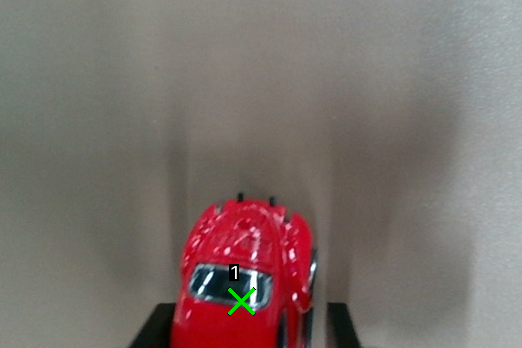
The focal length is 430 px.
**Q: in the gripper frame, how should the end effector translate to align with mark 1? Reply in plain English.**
For the TCP to aim directly at mark 1, the required in-plane correction is 0.0 inches to the left and 0.9 inches up.

